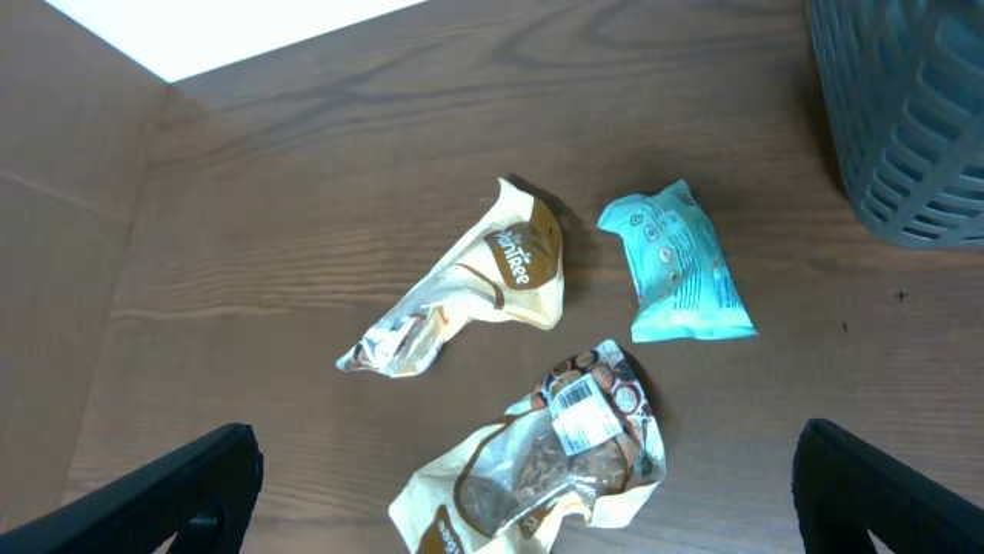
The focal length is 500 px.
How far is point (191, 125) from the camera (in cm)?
66.3
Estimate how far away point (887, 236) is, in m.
0.314
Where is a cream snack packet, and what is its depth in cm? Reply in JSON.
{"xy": [494, 282], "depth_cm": 37.3}
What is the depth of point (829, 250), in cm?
33.9
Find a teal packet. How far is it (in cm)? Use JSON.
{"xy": [692, 307], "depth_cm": 32.7}
